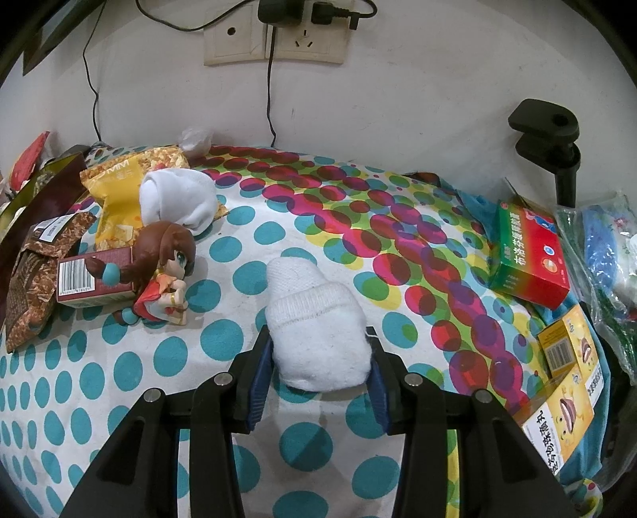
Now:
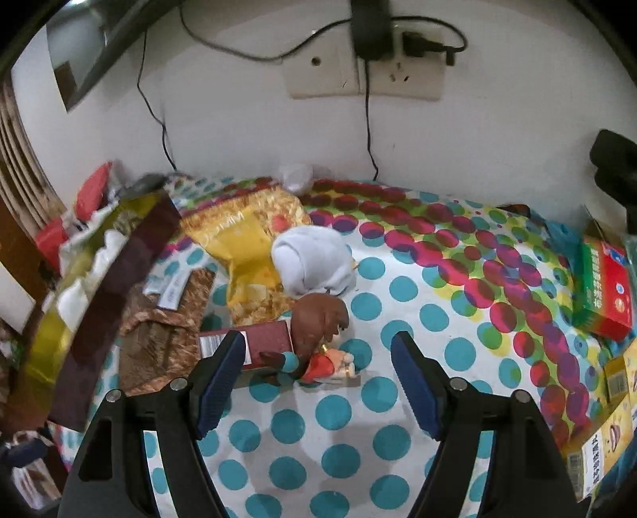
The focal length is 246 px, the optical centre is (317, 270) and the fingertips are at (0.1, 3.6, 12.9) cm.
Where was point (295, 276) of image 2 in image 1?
[151, 207]
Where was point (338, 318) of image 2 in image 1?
[176, 241]
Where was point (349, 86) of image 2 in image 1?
[257, 53]
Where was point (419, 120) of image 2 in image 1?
[320, 84]
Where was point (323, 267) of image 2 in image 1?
[181, 201]
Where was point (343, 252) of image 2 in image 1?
[206, 191]
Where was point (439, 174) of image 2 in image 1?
[338, 139]
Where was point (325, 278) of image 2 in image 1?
[184, 214]
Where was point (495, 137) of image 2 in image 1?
[401, 102]
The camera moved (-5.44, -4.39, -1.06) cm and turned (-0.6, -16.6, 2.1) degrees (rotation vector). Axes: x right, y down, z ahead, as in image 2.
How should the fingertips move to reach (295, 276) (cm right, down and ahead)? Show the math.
In image 1: (151, 207)
Lens distortion: too large to triangulate
Estimated depth ≈ 16.8 cm
Right of the camera = (x − centre x) × depth ÷ focal length = (295 − 317) × 16.8 ÷ 246 = -1.5 cm
Down from the camera = (y − centre y) × depth ÷ focal length = (276 − 270) × 16.8 ÷ 246 = 0.4 cm
From the fingertips = (right, down, depth) − fingertips = (-1.5, 0.4, 16.8) − (0.1, 3.6, 12.9) = (-1.6, -3.2, 3.9) cm
Would closing now pinch that exact spot? no
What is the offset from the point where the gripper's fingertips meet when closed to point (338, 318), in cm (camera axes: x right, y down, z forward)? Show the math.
In image 1: (176, 241)
Lens distortion: too large to triangulate
Estimated depth ≈ 15.0 cm
Right of the camera = (x − centre x) × depth ÷ focal length = (338 − 317) × 15.0 ÷ 246 = 1.3 cm
Down from the camera = (y − centre y) × depth ÷ focal length = (318 − 270) × 15.0 ÷ 246 = 2.9 cm
From the fingertips = (right, down, depth) − fingertips = (1.3, 2.9, 15.0) − (0.1, 3.6, 12.9) = (1.2, -0.7, 2.1) cm
Would closing now pinch that exact spot? no
